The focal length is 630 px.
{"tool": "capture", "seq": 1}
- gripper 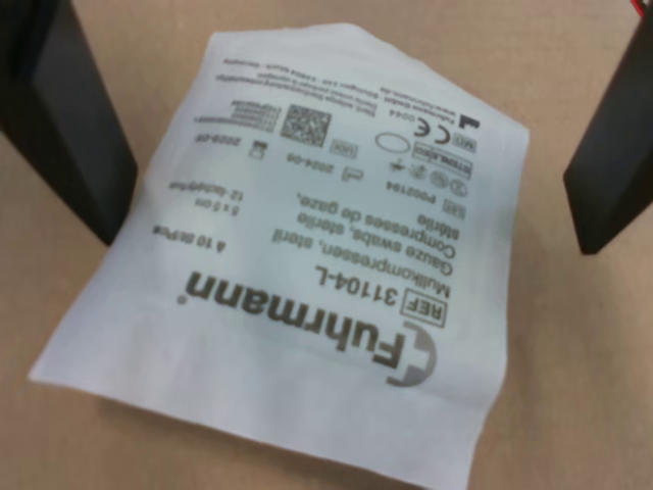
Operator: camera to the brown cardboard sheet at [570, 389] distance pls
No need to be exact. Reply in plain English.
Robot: 5 inches.
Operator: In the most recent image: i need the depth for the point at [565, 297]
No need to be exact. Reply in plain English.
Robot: Looks like 6 inches.
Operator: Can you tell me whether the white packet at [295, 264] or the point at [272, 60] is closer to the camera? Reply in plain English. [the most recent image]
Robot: It's the white packet at [295, 264].
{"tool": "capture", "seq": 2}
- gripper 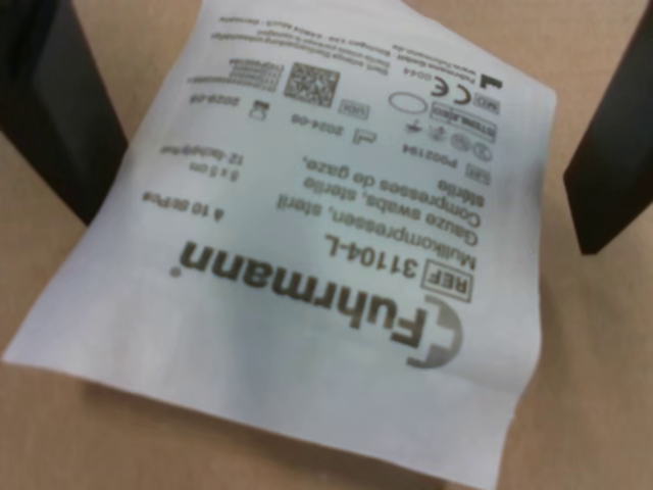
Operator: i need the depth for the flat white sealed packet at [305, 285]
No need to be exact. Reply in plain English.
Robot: Approximately 4 inches.
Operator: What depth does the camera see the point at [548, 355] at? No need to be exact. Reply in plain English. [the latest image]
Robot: I'd estimate 5 inches.
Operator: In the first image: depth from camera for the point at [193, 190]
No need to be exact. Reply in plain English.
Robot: It's about 4 inches away.
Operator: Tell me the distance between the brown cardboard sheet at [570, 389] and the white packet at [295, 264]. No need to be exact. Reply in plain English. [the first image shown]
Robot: My estimate is 3 inches.
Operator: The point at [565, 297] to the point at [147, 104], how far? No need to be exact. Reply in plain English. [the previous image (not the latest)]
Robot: Just about 4 inches.
